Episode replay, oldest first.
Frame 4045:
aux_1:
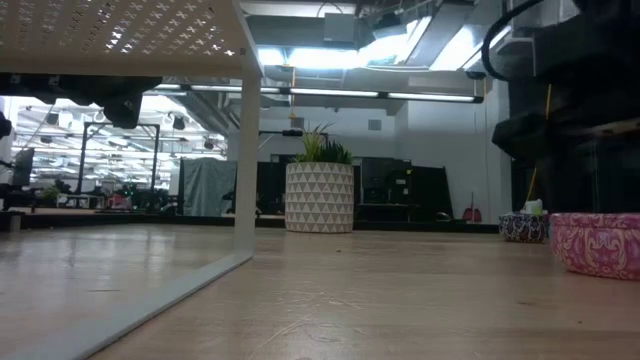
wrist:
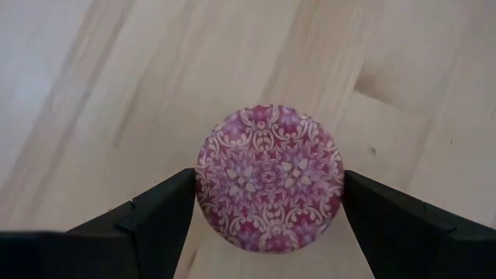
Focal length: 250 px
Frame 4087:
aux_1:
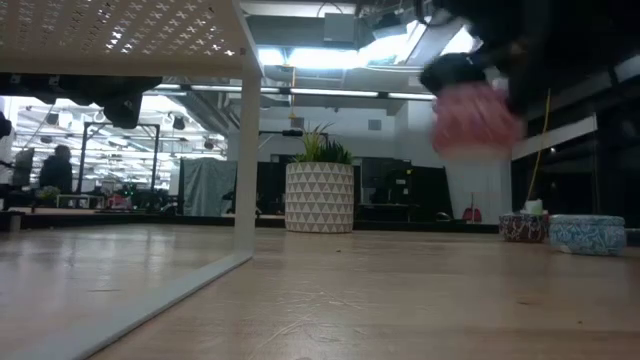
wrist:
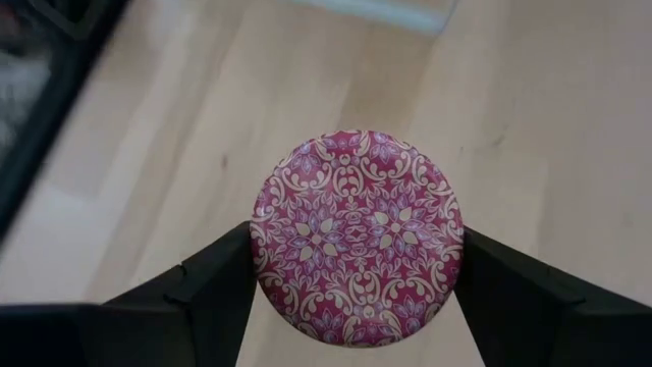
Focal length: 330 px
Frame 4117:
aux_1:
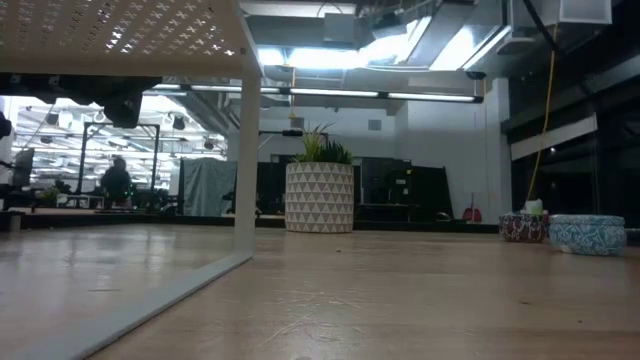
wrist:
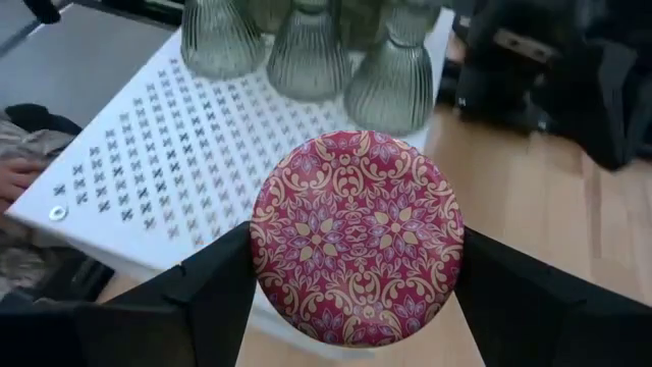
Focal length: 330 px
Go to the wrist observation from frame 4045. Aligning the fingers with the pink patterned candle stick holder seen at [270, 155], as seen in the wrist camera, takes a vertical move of 1.5 cm up.
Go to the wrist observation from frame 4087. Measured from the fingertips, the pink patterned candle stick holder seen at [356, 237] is 1.7 cm away.
